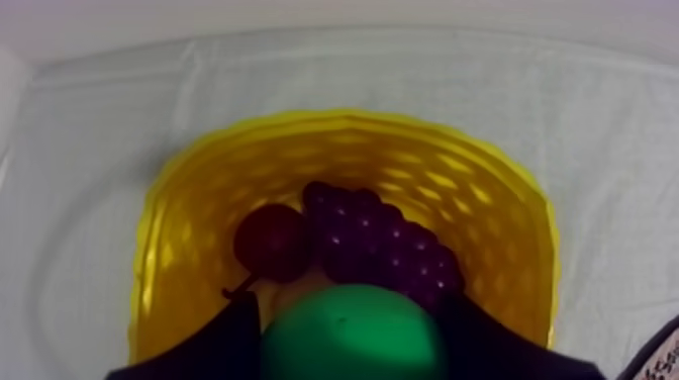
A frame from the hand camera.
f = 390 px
How far does the surface at (132, 167) lie from the point of view of this shot?
A. 31cm
B. 56cm
C. 17cm
D. 10cm
Answer:
A
Looking at this photo, what's the depth of the surface at (408, 183)?
A. 23cm
B. 11cm
Answer:
A
Roughly how far is the small red fruit located at (270, 242) from the surface at (568, 234) in the actual scene?
A. 43cm
B. 11cm
C. 22cm
Answer:
C
Which is closest to the camera between the surface at (60, 64) and the small red fruit located at (270, 242)?
A. the small red fruit located at (270, 242)
B. the surface at (60, 64)
Answer:
A
Check which of the surface at (275, 220) and the surface at (520, 73) is farther from the camera.
A. the surface at (275, 220)
B. the surface at (520, 73)
Answer:
B
At what distance from the camera does the surface at (568, 234) appear?
A. 26cm
B. 16cm
Answer:
A
How much is the distance from the surface at (132, 167) to the surface at (520, 73)?
A. 34cm
B. 72cm
C. 153cm
Answer:
A
